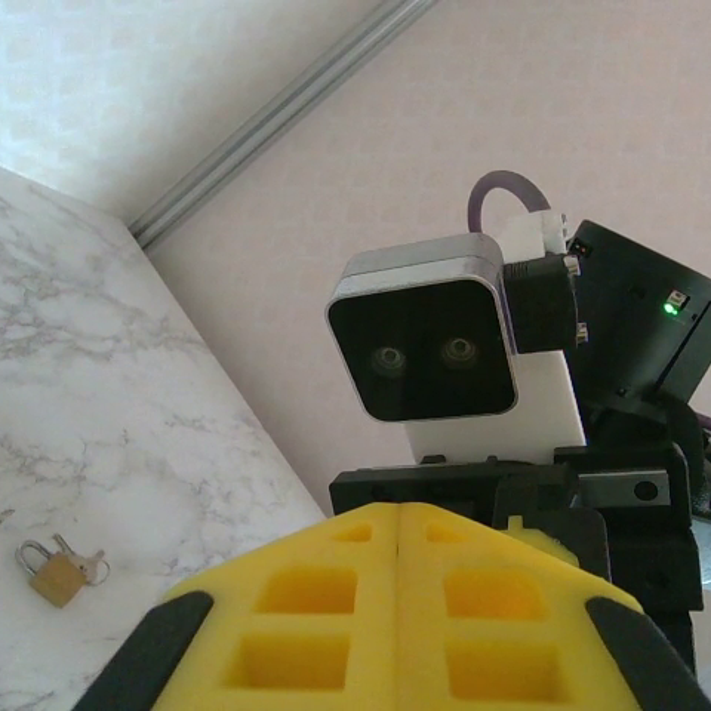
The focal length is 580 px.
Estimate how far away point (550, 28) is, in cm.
77.0
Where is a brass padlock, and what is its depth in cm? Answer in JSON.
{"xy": [59, 578], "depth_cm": 33.4}
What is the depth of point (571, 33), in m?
0.76
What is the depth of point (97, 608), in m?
0.35
